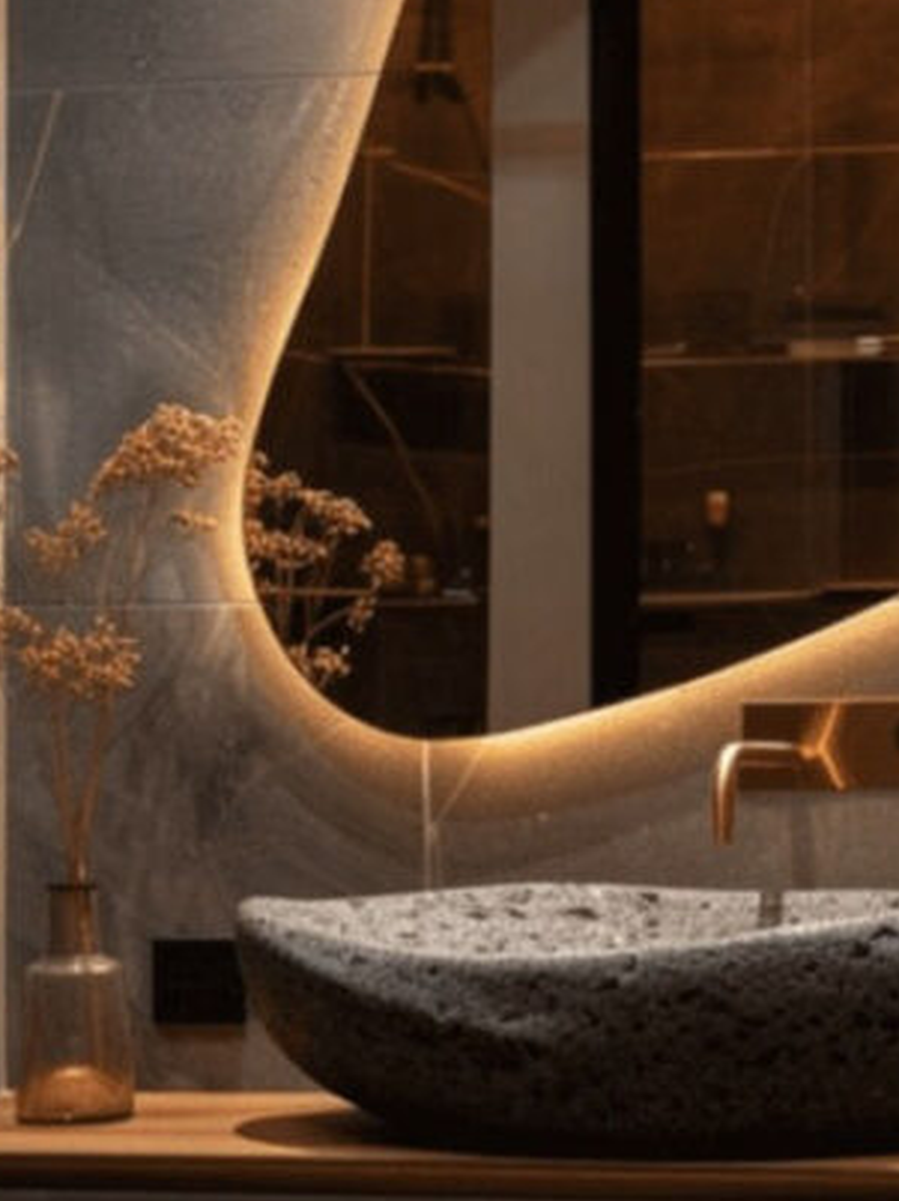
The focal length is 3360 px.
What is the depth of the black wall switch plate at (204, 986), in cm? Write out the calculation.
Edges: (149, 985), (245, 986)
True span ≈ 8.2 cm
Span in the image = √((245 - 149)² + (986 - 985)²) = 96 px
Depth = focal length × true span / span in the image = 3360 × 8.2 / 96 = 287.0 cm
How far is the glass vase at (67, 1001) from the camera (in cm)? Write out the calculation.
Edges: (74, 876), (74, 1127)
True span ≈ 19.8 cm
Span in the image = 1127 - 876 = 251 px
Depth = focal length × true span / span in the image = 3360 × 19.8 / 251 = 265.1 cm
